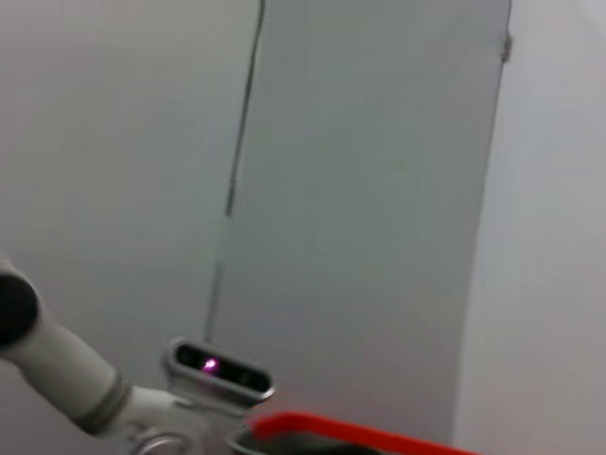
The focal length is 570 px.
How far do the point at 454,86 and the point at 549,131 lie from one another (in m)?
0.17

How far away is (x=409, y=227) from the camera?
0.89 meters

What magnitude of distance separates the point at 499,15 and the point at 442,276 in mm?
436

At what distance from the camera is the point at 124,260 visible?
0.78m

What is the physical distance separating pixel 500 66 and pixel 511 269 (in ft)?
1.12

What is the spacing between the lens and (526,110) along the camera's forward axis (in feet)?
2.85

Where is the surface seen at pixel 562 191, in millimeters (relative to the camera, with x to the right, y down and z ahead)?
(340, -52, 776)

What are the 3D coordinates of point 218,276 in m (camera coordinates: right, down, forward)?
(-0.128, 0.065, 0.807)

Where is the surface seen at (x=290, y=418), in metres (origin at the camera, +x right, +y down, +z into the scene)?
(-0.026, 0.260, 0.794)

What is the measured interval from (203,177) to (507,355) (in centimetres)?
49.7

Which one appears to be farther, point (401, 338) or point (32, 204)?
point (401, 338)

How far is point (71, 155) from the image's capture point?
76.0cm

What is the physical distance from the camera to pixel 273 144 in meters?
0.83

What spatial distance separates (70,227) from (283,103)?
0.34 metres

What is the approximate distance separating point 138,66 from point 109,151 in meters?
0.12

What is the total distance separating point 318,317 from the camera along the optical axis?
2.762ft

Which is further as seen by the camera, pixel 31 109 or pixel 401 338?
pixel 401 338

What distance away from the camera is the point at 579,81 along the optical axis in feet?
2.59

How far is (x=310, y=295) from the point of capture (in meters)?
0.84

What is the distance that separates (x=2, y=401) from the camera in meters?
0.73
